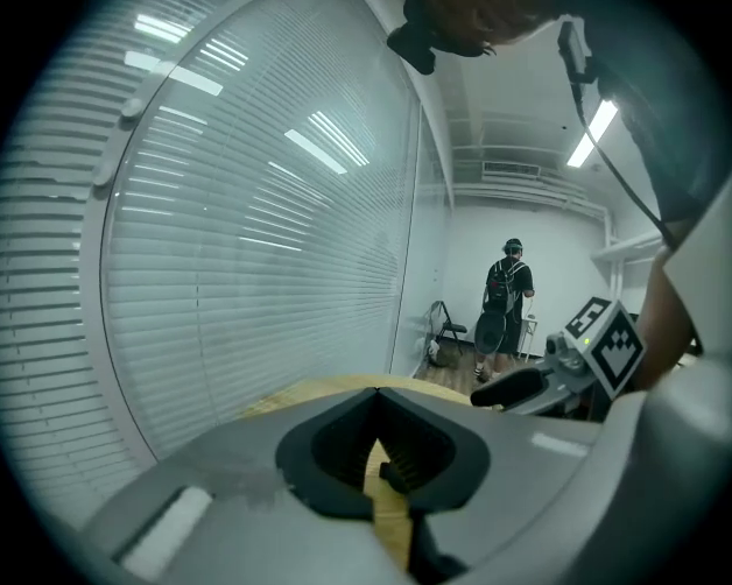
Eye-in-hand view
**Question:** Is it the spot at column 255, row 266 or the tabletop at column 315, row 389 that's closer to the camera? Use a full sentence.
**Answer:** Looking at the spot at column 255, row 266 and the tabletop at column 315, row 389, what sits nearer the lens is the spot at column 255, row 266.

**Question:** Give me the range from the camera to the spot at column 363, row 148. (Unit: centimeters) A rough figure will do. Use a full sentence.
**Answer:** The spot at column 363, row 148 appears at a camera distance of 46 cm.

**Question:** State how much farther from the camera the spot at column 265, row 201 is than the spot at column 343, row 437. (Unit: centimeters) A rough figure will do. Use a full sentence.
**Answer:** Subtracting the depth of the spot at column 343, row 437 from that of the spot at column 265, row 201 gives 21 cm.

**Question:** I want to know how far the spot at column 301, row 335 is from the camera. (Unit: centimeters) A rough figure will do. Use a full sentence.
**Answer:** The depth of the spot at column 301, row 335 is 40 cm.

